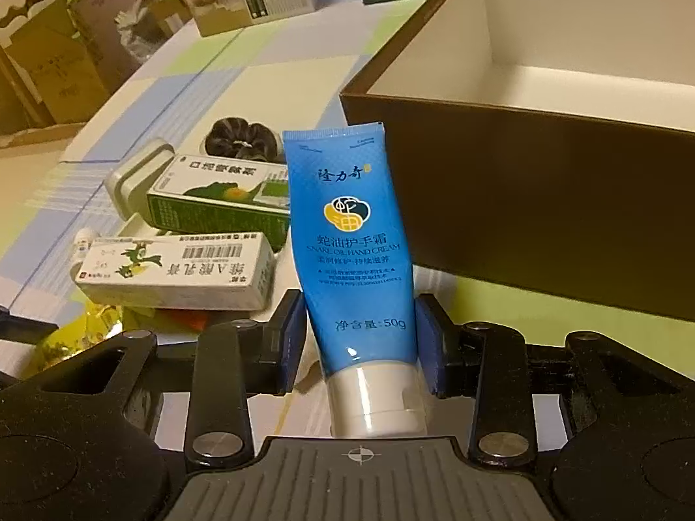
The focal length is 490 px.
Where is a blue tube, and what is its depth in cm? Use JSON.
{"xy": [348, 235], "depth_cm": 14.1}
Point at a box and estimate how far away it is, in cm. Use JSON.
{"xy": [652, 134], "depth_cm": 16.1}
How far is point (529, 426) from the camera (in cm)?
6.1
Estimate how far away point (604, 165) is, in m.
0.182
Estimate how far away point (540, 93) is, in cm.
39.5
